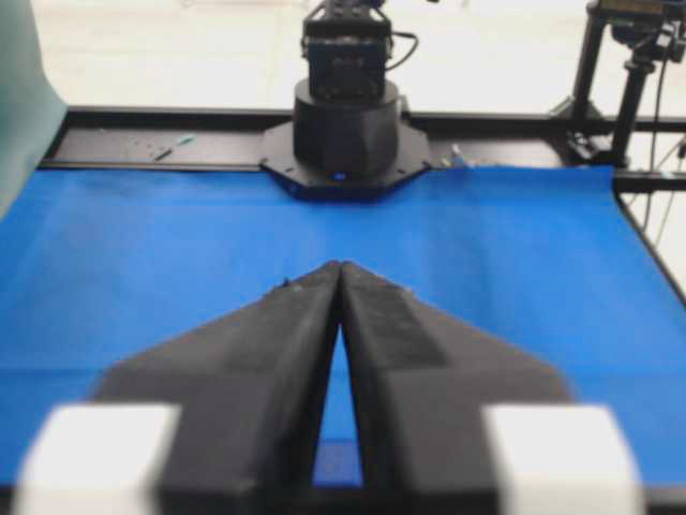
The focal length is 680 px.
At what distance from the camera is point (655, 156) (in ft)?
2.846

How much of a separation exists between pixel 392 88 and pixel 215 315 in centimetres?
34.9

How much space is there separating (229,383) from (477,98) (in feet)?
7.460

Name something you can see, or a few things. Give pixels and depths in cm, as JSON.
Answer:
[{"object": "block", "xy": [336, 468], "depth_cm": 46.1}]

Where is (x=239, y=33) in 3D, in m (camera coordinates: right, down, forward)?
(-0.371, -0.888, 2.760)

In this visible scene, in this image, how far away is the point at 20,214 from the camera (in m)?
0.723

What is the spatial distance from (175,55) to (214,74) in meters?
0.264

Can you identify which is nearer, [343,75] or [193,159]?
[343,75]

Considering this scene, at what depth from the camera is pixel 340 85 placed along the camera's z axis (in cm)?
74.4

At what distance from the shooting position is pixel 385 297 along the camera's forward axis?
0.130 m

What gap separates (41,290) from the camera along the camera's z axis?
617 millimetres

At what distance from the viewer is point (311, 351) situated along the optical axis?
4.58 inches

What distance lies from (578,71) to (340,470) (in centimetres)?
65.7

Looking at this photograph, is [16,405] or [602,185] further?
[602,185]

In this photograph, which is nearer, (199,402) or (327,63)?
(199,402)

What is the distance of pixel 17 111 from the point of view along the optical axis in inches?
30.87

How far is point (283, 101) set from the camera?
2193 mm

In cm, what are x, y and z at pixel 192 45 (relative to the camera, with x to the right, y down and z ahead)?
(-53.6, -80.2, 263.4)
